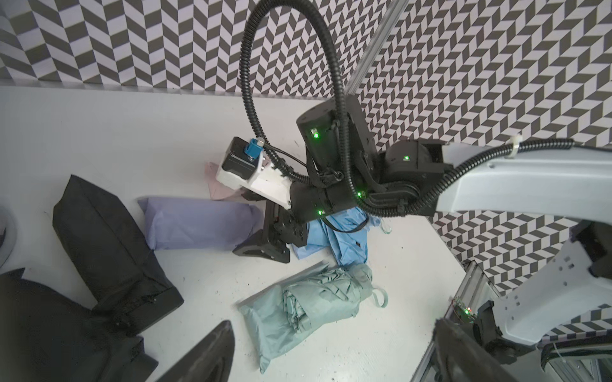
Q1. how about the spot at pixel (129, 272), is it farther than 0.2 m from the camera
A1. Yep

Q2. how about the black sleeved umbrellas seen at (106, 237), is it farther than 0.4 m from the camera
A2. Nope

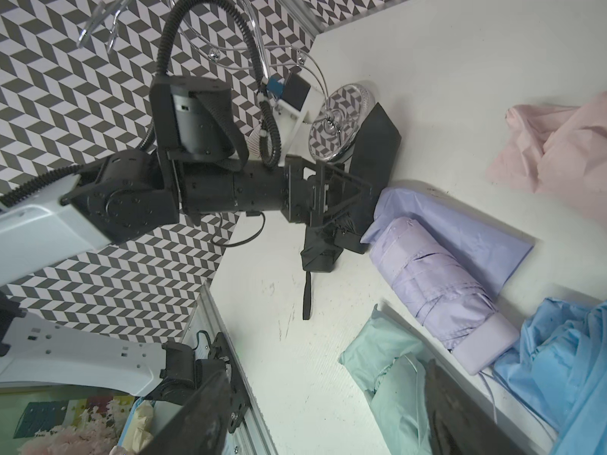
Q3. how about the spot at pixel (486, 390), is it farther than 0.16 m from the camera
A3. Yep

Q4. how about the spot at pixel (17, 255), is it farther than 0.1 m from the camera
A4. Yep

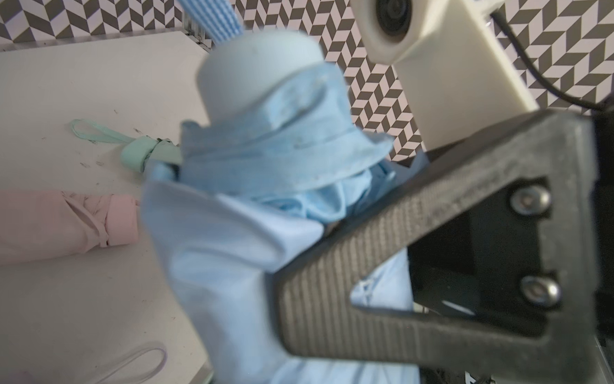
Q5. how about the spot at pixel (103, 163), is it farther than 0.1 m from the camera
A5. Yep

Q6. how about the spot at pixel (415, 14), is it farther than 0.2 m from the camera
A6. Nope

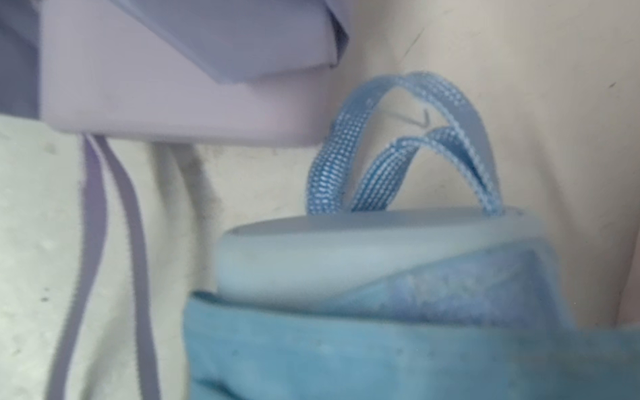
Q7. how about the spot at pixel (632, 28), is it farther than 0.2 m from the camera
A7. Nope

Q8. how about the spot at pixel (195, 2), is it farther than 0.15 m from the camera
A8. Nope

